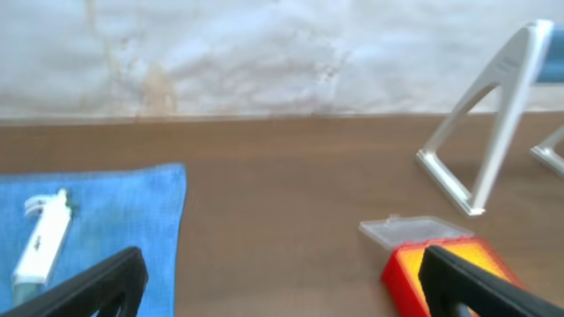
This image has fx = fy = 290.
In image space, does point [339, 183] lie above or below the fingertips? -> above
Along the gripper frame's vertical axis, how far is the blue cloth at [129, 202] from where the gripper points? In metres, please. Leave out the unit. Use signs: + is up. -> -0.18
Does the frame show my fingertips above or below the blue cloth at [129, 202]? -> below
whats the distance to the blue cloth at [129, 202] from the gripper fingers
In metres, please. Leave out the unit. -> 0.40
